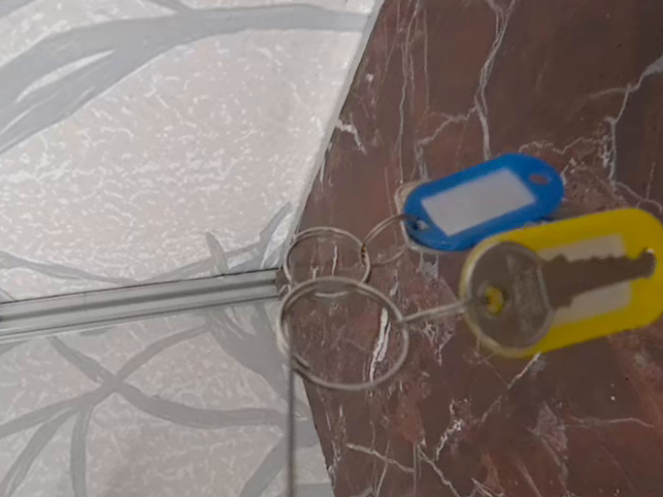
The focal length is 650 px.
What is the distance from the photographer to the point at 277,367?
33.51 inches

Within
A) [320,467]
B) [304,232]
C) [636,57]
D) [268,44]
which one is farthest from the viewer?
[320,467]

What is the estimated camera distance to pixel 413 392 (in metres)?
0.536

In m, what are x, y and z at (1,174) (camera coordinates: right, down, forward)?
(-0.313, -0.064, 0.601)

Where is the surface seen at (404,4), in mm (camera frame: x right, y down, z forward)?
(49, -162, 497)

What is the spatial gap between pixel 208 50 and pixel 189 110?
0.214 feet

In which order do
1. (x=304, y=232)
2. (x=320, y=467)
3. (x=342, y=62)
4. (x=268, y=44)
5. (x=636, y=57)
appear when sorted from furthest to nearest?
1. (x=320, y=467)
2. (x=304, y=232)
3. (x=342, y=62)
4. (x=268, y=44)
5. (x=636, y=57)

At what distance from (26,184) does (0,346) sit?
24.3 centimetres

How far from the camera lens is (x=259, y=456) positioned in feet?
2.574

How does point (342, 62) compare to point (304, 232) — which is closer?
point (342, 62)

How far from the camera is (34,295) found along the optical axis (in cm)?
76.6

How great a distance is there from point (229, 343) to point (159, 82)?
0.372 m

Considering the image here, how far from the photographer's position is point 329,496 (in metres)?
0.784

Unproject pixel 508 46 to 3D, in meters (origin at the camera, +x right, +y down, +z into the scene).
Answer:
(0.099, -0.107, 0.398)

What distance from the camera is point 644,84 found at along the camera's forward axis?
316 millimetres

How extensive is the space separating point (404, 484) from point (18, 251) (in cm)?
46.7

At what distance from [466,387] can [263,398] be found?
1.350 feet

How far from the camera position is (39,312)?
0.770m

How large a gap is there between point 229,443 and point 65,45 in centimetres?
46.6

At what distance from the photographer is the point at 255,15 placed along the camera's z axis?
1.816ft

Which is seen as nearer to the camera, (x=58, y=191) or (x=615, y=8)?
(x=615, y=8)

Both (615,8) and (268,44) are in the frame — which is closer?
(615,8)

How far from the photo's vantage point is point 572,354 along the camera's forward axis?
0.368 metres
